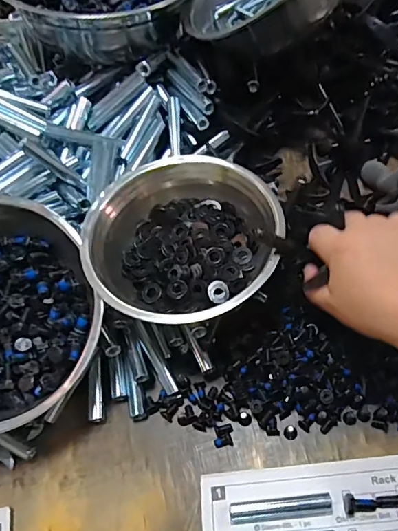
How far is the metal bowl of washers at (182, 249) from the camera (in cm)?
43.6
